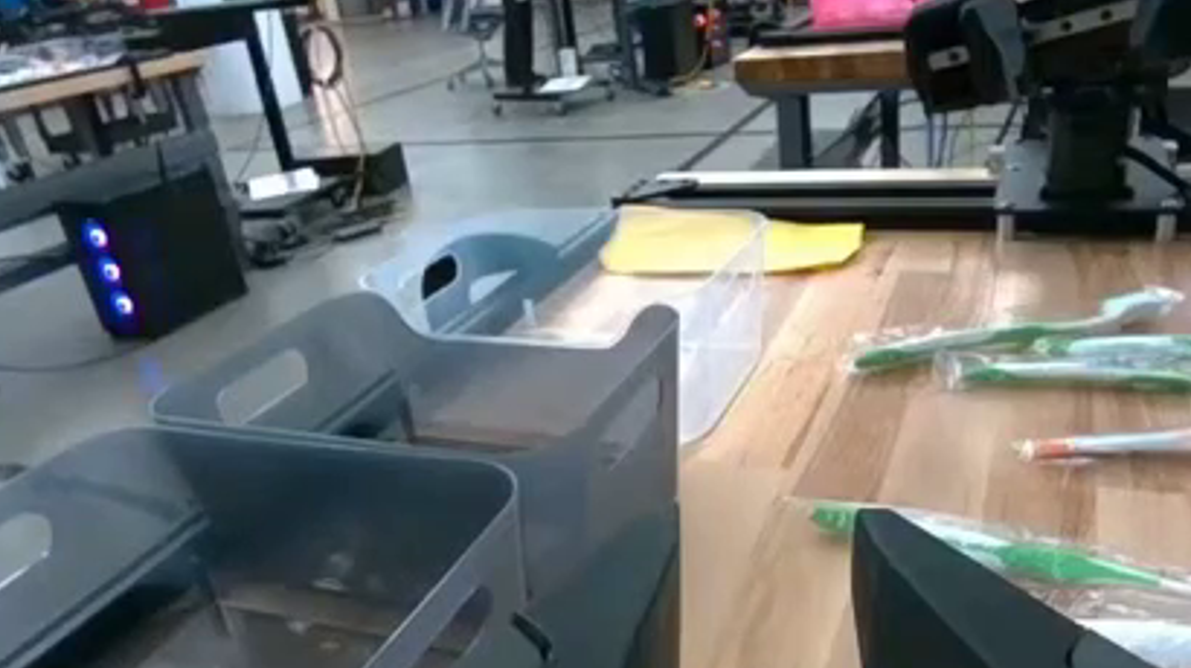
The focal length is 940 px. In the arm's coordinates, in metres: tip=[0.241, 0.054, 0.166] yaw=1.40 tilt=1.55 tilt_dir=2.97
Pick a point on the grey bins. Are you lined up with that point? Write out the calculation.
Grey bins: at (303, 538)
Where the gripper would land if it went straight down: below the image
Error right in the image ≈ -0.178 m
Error up in the image ≈ 0.240 m
Image right, in the arm's axes = (cos(yaw), sin(yaw)) = (cos(1.40), sin(1.40)) = (0.170, 0.985)
Image up, in the arm's axes = (-sin(yaw), cos(yaw)) = (-0.985, 0.170)
Move = error right × image right + error up × image up = -0.178 × (0.170, 0.985) + 0.240 × (-0.985, 0.170) = (-0.267, -0.135) m
Goal = tip + move = (0.241, 0.054) + (-0.267, -0.135) = (-0.026, -0.081) m
Length of the move = √((-0.267)² + (-0.135)²) = 0.299 m
Lined up (within 0.02 m)? 0.299 ≥ 0.02, so no
